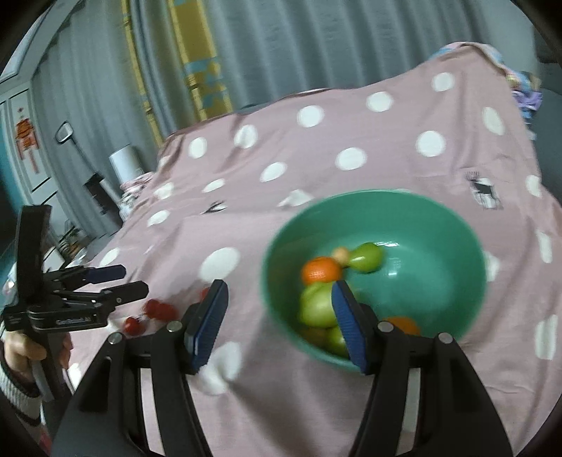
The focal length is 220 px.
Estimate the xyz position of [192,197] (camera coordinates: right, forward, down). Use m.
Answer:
(-0.264, 0.592, -0.094)

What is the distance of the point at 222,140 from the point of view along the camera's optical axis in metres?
0.621

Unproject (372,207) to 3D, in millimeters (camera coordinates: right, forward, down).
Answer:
(109, 245, -27)

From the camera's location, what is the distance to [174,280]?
320mm

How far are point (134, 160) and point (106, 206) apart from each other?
0.427 metres

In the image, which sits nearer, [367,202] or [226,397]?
[226,397]

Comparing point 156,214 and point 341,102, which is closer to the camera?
point 341,102

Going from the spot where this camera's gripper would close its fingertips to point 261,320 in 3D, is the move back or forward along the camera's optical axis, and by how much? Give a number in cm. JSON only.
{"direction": "forward", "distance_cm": 6.3}

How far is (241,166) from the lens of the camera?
621 mm

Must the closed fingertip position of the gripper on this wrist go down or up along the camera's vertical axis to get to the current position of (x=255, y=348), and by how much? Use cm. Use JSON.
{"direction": "down", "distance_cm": 7.0}

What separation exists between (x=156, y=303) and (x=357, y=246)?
28.4 centimetres

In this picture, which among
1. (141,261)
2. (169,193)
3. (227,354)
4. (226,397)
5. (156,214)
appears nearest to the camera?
(226,397)

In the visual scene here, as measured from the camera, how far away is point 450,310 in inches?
5.88

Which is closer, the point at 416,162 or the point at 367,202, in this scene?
the point at 367,202

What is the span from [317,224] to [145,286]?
0.204 m

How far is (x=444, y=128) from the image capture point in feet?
1.129

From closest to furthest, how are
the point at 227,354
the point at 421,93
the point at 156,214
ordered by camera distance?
the point at 227,354 < the point at 421,93 < the point at 156,214

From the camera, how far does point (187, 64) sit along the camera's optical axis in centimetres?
75.4

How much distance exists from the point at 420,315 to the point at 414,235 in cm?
9.5

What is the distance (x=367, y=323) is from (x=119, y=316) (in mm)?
365

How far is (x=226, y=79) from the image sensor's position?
86.5cm

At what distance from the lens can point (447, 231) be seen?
17.7cm

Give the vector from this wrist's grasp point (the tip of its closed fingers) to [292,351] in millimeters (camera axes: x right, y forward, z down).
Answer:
(9, 54, 80)

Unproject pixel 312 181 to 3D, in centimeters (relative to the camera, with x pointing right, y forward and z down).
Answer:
(6.7, 46.7, -10.7)

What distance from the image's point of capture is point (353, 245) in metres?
0.266

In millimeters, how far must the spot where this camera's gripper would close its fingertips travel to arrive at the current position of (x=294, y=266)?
109

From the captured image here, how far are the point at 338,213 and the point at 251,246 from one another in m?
0.143
